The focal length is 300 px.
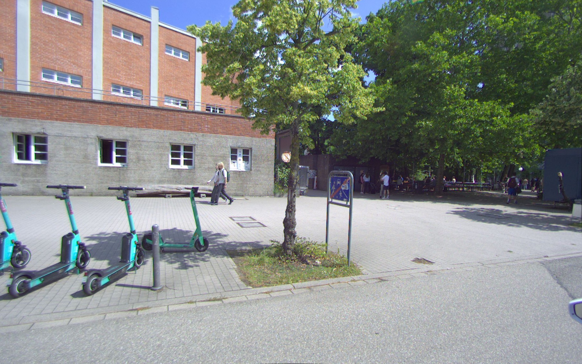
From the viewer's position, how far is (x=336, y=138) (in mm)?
24975

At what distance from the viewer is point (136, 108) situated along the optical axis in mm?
13817

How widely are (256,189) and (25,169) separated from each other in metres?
9.96

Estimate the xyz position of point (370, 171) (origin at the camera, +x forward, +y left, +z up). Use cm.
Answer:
(2846, -735, 112)

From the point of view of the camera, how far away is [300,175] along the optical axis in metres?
19.4

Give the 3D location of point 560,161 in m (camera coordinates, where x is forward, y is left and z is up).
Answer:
(15.00, -13.45, 1.09)

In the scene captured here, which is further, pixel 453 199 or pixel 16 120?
pixel 453 199

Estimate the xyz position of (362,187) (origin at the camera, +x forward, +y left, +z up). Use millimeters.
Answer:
(24567, -5672, -212)

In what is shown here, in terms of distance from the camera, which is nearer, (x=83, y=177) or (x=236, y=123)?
(x=83, y=177)

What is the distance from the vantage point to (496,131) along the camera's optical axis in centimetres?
1778

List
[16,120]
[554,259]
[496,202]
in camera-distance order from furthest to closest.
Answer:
[496,202] > [16,120] > [554,259]

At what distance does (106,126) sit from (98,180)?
2.35m

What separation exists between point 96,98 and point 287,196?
12262 mm

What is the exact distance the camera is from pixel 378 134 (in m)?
19.5

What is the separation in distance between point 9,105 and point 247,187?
10.4m

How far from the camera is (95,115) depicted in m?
13.2

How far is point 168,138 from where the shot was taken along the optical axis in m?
14.5

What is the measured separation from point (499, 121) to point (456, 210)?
7.19 metres

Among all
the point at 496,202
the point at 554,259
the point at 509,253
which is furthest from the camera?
the point at 496,202

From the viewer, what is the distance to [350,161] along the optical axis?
27.5m

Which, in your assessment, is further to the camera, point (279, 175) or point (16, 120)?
point (279, 175)

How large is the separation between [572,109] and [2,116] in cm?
2200

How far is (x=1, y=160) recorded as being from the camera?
1197 centimetres
